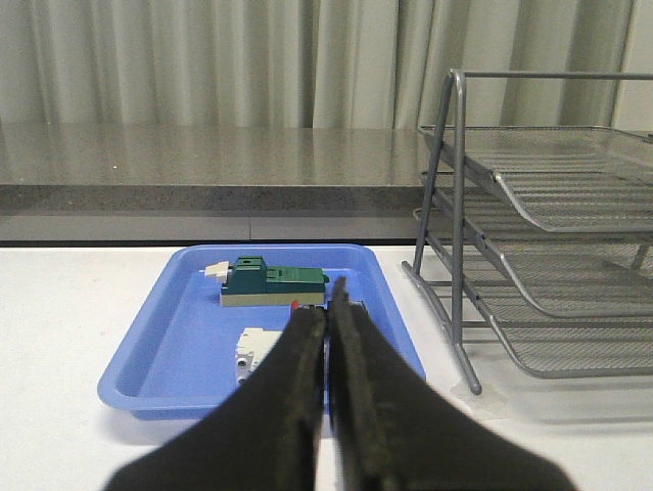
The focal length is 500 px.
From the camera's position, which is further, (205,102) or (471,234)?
(205,102)

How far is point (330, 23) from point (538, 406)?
1.02 metres

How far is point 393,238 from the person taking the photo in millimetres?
770

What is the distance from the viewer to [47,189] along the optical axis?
2.326ft

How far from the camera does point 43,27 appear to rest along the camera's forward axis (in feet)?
3.82

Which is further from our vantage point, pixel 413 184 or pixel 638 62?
pixel 638 62

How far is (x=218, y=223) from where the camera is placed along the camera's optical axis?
74.6 cm

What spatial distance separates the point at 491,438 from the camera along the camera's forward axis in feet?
0.21

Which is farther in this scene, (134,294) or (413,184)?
(413,184)

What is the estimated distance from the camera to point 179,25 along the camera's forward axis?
116.2 centimetres

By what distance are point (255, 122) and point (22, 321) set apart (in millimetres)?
849

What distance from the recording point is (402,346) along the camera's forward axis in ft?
1.51

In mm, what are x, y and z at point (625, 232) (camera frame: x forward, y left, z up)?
(373, -221, 10)

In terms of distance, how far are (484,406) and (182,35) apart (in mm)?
1080

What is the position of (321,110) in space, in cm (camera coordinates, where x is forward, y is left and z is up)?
(127.0, 1.3, 34.4)

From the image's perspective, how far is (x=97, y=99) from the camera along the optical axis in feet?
4.12

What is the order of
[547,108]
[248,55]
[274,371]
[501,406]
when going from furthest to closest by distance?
[547,108] > [248,55] > [501,406] > [274,371]

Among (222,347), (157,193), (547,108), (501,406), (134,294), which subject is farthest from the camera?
(547,108)

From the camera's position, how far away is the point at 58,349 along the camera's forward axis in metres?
0.50

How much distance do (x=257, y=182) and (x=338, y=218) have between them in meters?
0.13

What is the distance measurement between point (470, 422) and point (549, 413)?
0.41 metres

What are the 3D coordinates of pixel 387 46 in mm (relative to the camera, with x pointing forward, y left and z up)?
(1206, -150, 485)

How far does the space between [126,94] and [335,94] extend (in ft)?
1.70
